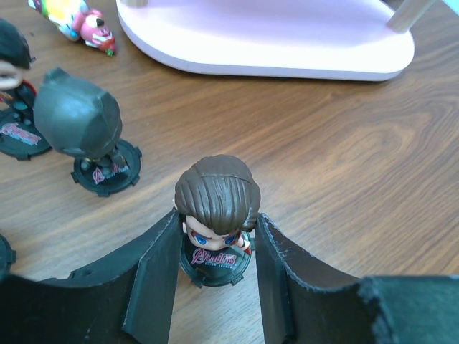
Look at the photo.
> What does the black-haired figurine at column 75, row 112 measure across (millimeters)? Roughly is fine. Format: JSON
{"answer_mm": 46}
> How far is the black-haired figurine at column 75, row 112 from me, looking through this camera (millimeters)? Roughly is fine. Format: JSON
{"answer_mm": 157}
